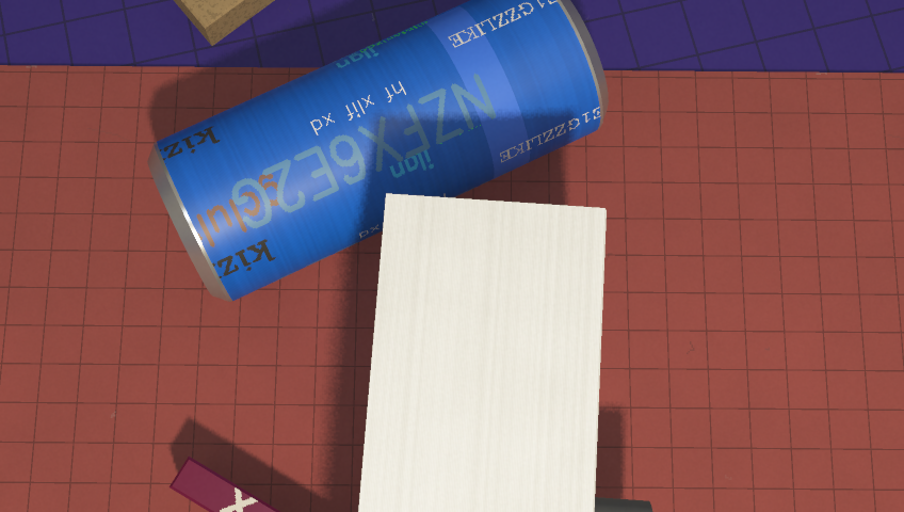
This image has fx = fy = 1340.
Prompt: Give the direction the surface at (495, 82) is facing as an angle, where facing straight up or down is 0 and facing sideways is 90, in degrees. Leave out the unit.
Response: 19

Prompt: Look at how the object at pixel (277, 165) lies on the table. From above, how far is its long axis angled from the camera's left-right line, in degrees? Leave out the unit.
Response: 26

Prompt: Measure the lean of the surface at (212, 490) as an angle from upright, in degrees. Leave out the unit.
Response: 90

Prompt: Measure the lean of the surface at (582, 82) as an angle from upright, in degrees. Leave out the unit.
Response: 46

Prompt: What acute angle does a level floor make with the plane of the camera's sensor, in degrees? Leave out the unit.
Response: 15

